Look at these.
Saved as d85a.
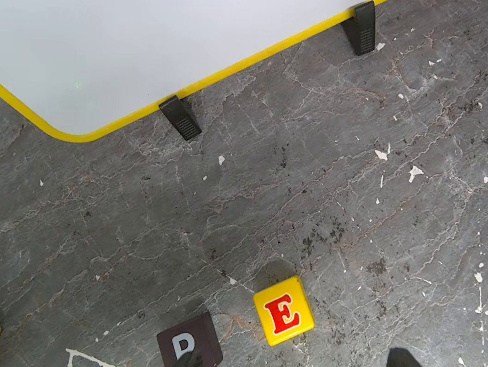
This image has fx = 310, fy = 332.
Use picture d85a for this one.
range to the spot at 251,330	197 millimeters.
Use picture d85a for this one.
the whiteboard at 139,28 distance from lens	185 millimeters.
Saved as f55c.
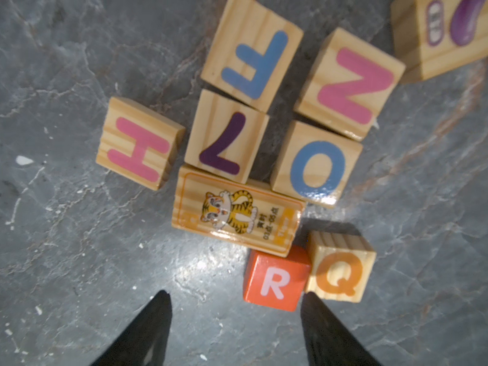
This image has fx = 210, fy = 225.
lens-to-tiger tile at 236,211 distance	97 millimeters.
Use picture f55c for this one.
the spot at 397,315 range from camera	130 millimeters.
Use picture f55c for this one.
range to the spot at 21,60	93 millimeters.
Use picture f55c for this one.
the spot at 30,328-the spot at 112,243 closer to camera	The spot at 112,243.
